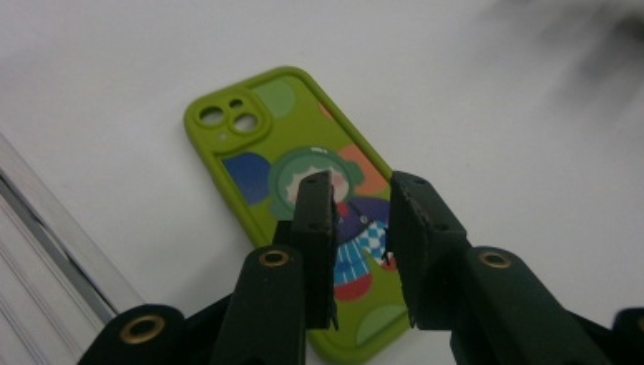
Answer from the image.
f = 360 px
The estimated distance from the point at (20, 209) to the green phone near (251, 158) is eleven centimetres.
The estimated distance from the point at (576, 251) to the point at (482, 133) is eight centimetres.
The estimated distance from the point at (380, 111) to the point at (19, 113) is twenty centimetres.
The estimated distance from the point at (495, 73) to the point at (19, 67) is thirty centimetres.
